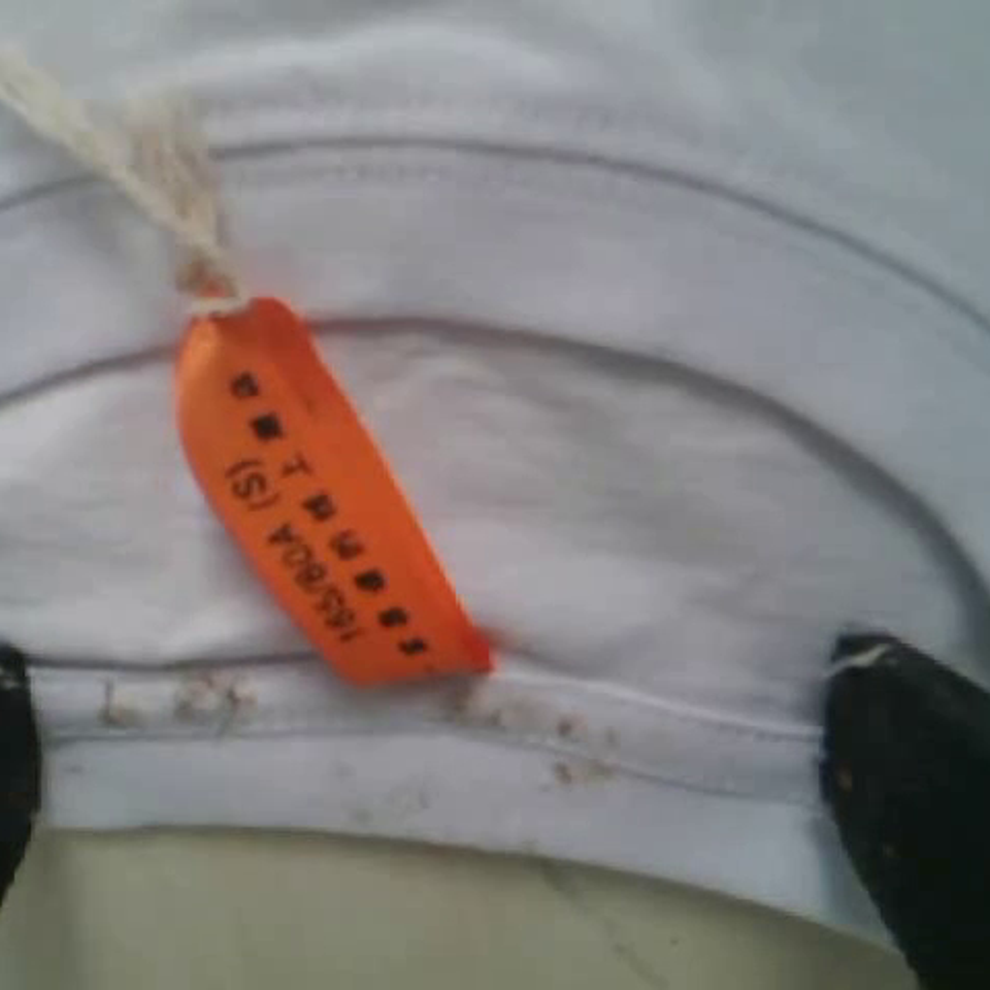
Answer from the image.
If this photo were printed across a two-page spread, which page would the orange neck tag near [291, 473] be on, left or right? left
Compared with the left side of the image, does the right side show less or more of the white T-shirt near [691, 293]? more
